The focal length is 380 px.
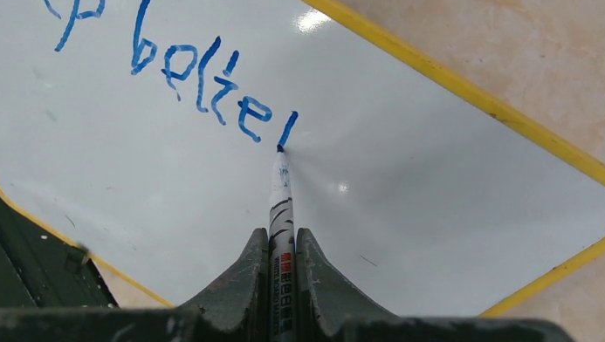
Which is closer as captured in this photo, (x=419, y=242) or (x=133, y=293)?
(x=419, y=242)

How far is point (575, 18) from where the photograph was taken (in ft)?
1.13

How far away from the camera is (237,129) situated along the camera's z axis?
0.20 m

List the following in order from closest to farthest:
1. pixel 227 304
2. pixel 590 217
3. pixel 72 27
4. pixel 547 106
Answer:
pixel 227 304 → pixel 590 217 → pixel 72 27 → pixel 547 106

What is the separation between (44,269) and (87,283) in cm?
4.5

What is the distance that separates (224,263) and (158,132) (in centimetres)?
10.2

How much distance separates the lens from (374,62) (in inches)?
6.19

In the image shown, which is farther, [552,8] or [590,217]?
[552,8]

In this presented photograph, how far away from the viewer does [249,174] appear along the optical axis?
8.22 inches

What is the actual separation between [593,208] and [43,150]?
32.5 cm

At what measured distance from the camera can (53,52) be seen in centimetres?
21.0

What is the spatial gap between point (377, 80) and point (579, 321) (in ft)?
1.09

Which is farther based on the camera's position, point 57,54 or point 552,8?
point 552,8

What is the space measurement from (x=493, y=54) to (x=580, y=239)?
228 millimetres

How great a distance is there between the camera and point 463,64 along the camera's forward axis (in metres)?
0.35

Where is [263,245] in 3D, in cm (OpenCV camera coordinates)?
(-1.2, 2.3, 11.8)

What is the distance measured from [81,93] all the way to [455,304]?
24.8 cm

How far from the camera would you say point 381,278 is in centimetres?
21.8

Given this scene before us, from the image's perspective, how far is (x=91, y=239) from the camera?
0.30 meters

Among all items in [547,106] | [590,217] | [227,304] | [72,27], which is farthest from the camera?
[547,106]

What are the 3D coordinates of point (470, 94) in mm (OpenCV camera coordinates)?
(67, -30, 152)

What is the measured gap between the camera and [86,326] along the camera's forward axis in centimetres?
3.3

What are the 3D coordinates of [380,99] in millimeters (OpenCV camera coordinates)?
(33, -30, 164)
